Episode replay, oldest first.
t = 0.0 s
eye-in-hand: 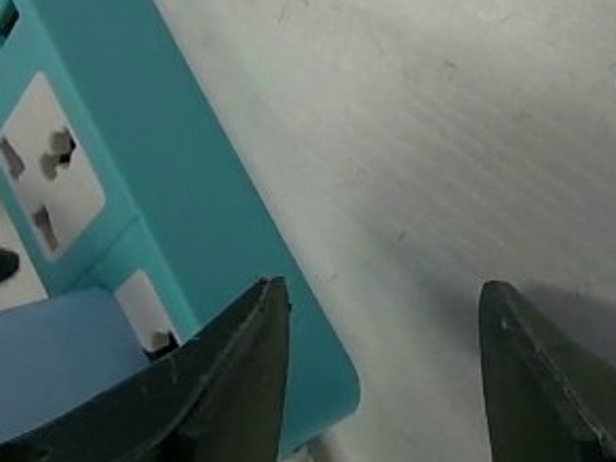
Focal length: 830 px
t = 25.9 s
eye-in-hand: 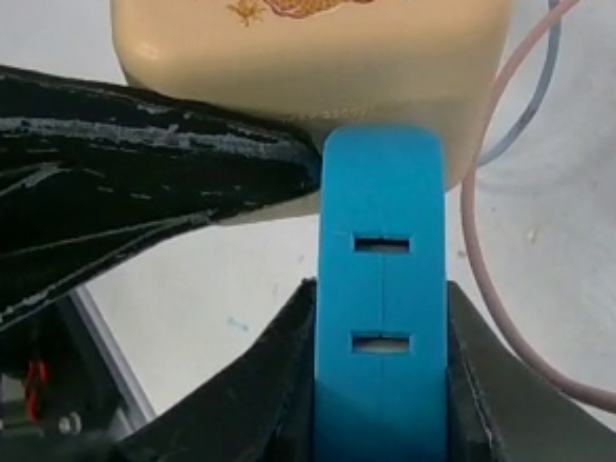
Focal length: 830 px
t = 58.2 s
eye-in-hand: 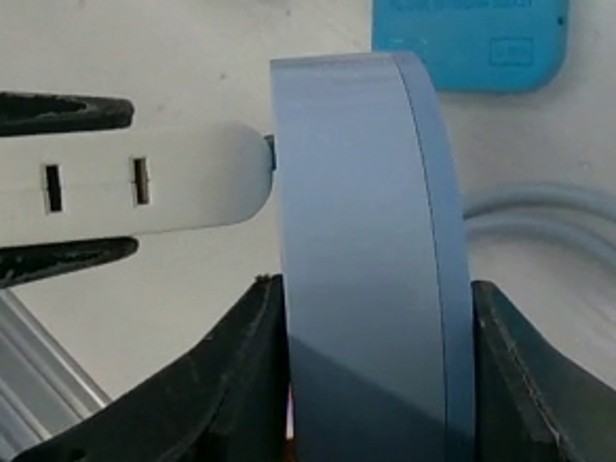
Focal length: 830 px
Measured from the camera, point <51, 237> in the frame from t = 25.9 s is 0.134 metres away.
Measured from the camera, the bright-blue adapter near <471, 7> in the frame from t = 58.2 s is 0.261 metres away.
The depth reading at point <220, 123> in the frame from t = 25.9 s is 0.117 metres.
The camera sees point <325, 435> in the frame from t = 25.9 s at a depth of 0.101 metres.
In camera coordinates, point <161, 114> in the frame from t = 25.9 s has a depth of 0.114 metres.
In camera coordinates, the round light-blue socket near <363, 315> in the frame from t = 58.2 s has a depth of 0.120 metres.
